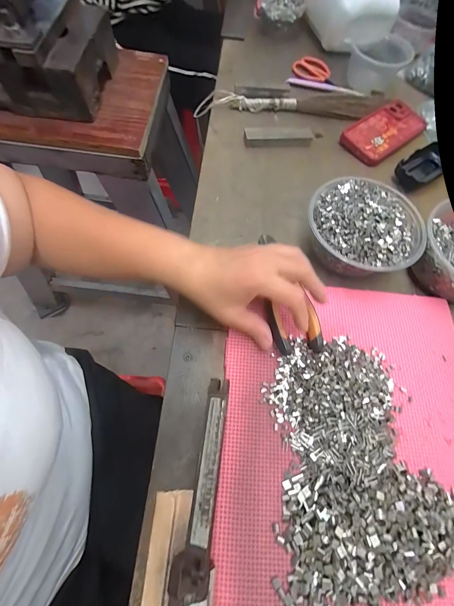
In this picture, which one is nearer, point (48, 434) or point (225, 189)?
point (48, 434)

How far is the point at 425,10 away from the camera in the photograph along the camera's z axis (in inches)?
23.27

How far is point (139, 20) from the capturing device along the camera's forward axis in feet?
2.37

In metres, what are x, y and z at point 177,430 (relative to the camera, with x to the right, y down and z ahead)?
(-0.049, 0.127, 0.261)

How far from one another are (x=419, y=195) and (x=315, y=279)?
310mm

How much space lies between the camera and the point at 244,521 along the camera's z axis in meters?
0.22

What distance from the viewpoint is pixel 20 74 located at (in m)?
0.40

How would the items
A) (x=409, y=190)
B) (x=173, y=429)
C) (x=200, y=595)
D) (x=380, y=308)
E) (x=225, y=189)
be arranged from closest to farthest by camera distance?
(x=200, y=595) < (x=173, y=429) < (x=380, y=308) < (x=225, y=189) < (x=409, y=190)

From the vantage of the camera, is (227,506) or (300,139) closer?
(227,506)

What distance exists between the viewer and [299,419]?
9.94 inches

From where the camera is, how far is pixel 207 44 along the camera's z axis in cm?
79.3

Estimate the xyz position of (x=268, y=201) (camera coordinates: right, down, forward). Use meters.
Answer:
(0.061, -0.150, 0.385)

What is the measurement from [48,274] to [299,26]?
36.75 inches

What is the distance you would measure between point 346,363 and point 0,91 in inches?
26.67

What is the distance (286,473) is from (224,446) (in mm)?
60

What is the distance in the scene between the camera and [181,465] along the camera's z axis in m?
0.25

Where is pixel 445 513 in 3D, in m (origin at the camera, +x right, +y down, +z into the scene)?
(0.184, 0.177, 0.221)

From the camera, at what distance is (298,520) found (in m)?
0.22

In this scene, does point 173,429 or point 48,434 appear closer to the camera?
point 48,434

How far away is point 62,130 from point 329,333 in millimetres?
549

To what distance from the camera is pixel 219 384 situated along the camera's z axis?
0.864ft

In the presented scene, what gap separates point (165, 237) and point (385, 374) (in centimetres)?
26.6

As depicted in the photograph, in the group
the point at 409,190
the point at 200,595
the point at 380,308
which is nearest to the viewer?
the point at 200,595
